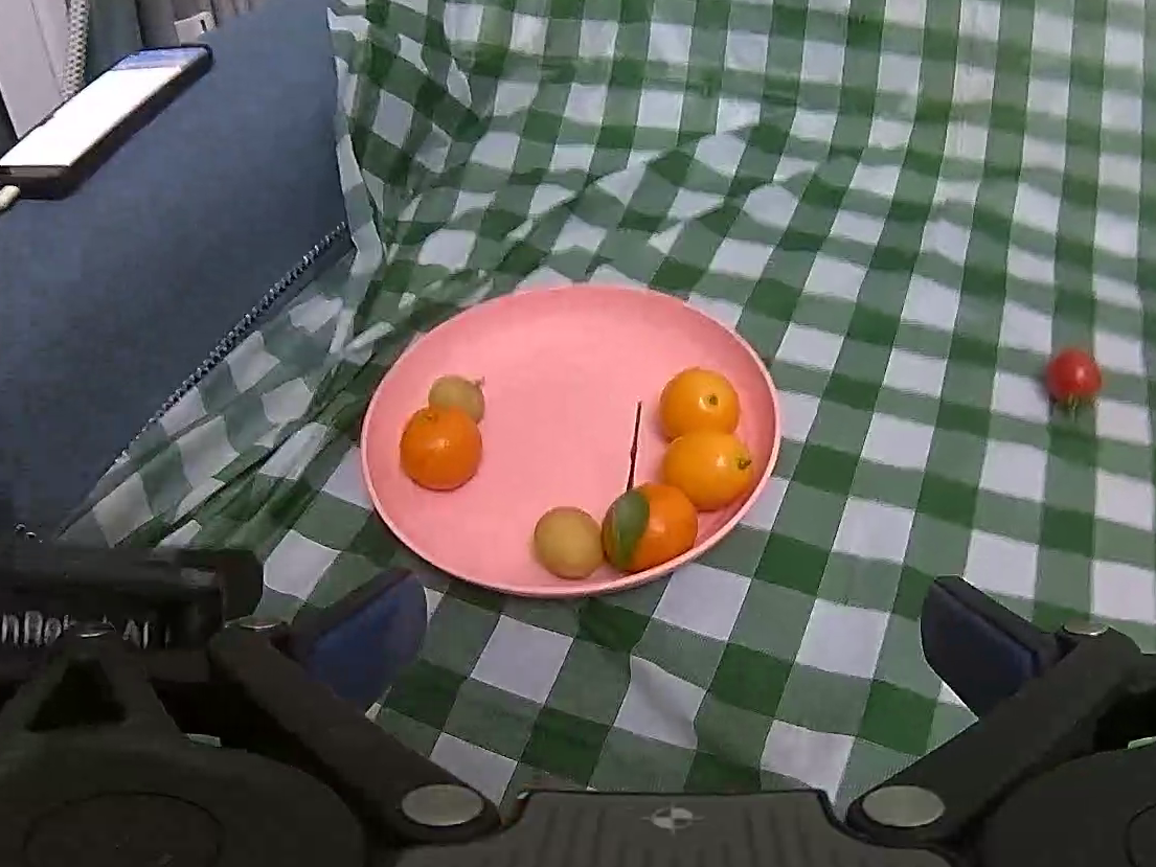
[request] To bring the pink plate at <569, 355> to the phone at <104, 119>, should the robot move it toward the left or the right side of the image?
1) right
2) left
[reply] 2
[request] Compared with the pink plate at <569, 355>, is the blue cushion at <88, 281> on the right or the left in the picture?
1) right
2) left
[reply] 2
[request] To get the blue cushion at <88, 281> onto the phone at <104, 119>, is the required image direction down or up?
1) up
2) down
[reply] 1
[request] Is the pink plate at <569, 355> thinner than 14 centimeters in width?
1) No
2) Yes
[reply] 1
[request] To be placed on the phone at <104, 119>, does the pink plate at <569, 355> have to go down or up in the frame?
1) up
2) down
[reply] 1
